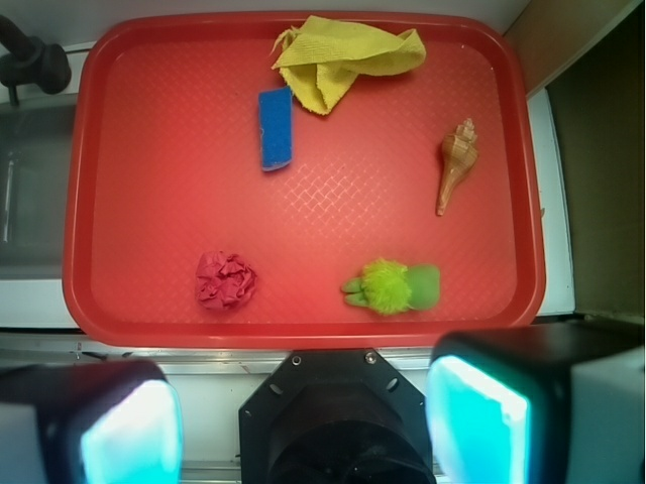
If the robot picked up the blue sponge at (275, 127), would it need to carry it left or right to reach the tray at (86, 202)?
left

Which vertical direction in the frame gets the yellow cloth at (338, 59) over to the red paper at (224, 281)?
down

Quick one: in the image, is the seashell at (456, 164) right of the blue sponge at (275, 127) or left of it?
right

Quick check: is the blue sponge at (275, 127) less than 2.5 in wide?
yes

Is the 0.99 in finger gap too small to fit the red paper at (224, 281)?
yes

Horizontally in the image, is the red paper at (224, 281) on the left or the right of the seashell at (456, 164)?
left

